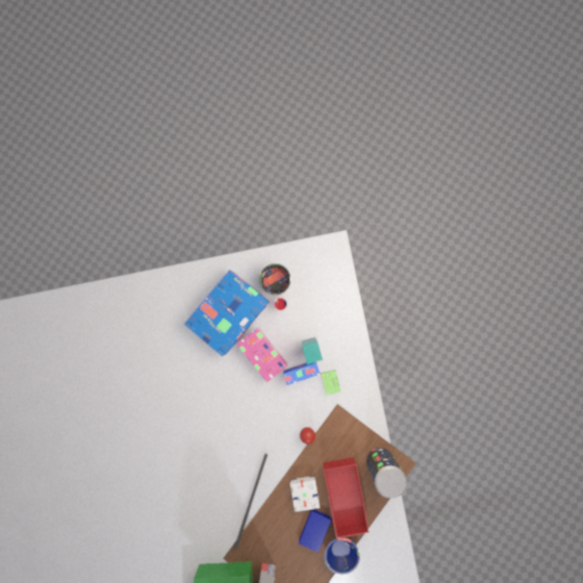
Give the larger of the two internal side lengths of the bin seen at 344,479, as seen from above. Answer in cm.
approximately 16.8 centimeters
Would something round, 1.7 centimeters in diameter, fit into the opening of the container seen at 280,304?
yes
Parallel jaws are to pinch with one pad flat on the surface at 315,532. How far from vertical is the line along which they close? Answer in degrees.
approximately 0°
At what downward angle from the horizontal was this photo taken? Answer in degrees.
approximately 87°
